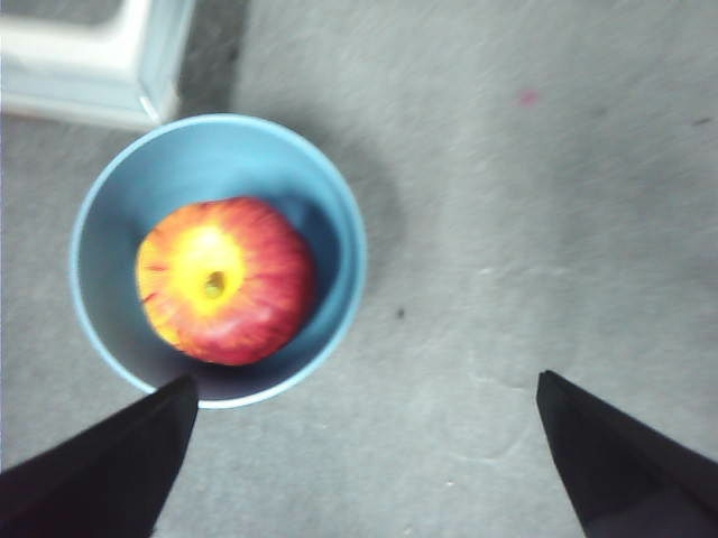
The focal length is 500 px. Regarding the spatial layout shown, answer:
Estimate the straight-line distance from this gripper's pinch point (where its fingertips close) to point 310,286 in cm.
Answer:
9.4

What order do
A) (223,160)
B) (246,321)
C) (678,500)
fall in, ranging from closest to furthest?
(678,500), (246,321), (223,160)

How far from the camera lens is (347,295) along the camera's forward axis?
21.8 cm

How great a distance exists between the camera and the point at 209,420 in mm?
255

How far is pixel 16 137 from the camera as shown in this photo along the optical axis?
10.75 inches

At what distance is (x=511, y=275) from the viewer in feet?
0.85

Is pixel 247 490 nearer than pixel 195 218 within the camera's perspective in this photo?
No

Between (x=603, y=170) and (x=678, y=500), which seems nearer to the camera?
(x=678, y=500)

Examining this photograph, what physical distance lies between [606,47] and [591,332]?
5.98 inches

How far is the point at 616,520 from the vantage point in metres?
0.09

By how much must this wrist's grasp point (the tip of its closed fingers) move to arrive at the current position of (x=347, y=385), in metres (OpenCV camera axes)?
(-0.011, 0.030, 0.132)

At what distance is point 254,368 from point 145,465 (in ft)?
0.42

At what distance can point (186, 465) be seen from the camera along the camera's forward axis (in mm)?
254

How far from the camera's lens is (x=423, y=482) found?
0.25m

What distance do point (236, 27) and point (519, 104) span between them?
159 mm

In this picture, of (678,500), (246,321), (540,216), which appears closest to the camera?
(678,500)

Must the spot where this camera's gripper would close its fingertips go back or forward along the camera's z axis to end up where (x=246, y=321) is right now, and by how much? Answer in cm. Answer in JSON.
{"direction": "forward", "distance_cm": 7.2}

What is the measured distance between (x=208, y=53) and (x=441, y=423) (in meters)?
0.23

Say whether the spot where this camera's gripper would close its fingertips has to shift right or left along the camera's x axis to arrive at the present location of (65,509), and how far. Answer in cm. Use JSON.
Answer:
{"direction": "left", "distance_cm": 4.7}

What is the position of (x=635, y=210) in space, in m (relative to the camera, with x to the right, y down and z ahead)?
(0.137, -0.030, 0.261)

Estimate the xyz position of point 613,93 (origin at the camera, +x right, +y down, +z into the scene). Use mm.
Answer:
(129, -92, 268)

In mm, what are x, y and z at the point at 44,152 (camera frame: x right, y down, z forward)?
(-173, -61, 272)

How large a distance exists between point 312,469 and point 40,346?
15.3cm

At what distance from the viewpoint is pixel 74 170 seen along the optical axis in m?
0.27

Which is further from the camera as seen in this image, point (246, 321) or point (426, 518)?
point (426, 518)

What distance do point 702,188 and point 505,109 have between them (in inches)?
4.29

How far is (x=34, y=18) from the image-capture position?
280 millimetres
